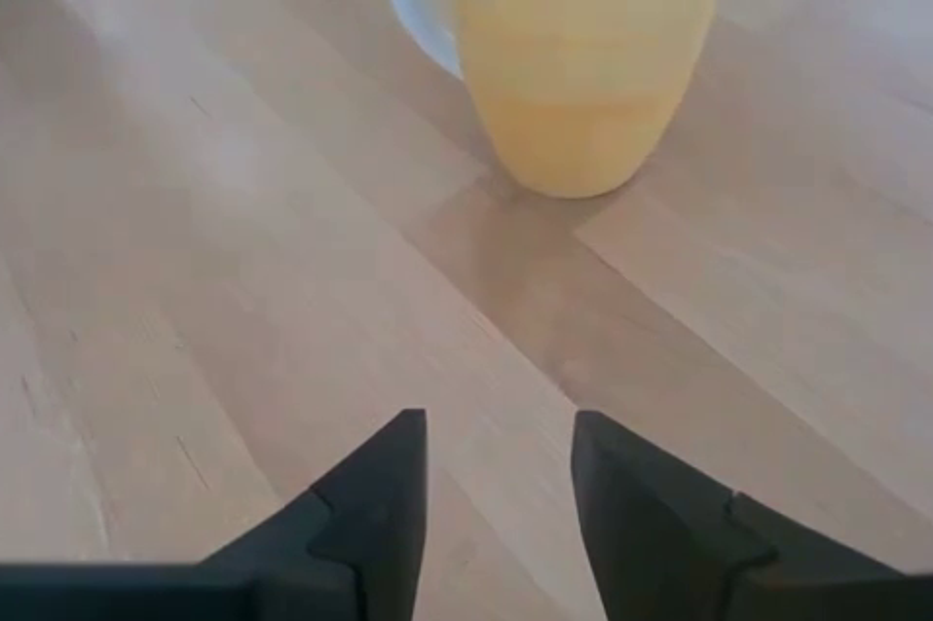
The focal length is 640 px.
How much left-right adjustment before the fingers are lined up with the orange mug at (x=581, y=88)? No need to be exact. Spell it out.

right by three centimetres

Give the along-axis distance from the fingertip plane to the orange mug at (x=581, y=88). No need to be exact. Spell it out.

eleven centimetres

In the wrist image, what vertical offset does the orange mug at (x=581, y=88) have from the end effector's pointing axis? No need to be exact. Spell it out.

up by six centimetres

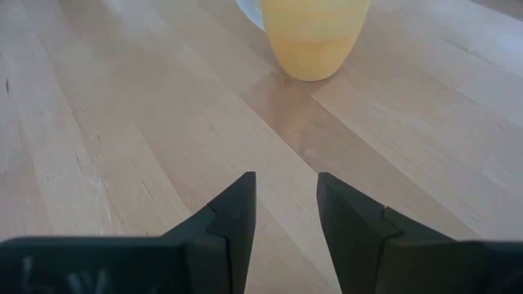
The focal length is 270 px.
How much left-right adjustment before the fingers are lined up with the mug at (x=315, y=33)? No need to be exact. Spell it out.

right by three centimetres

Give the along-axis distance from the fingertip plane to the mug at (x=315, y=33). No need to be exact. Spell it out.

eleven centimetres

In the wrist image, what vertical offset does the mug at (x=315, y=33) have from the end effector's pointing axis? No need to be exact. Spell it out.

up by six centimetres

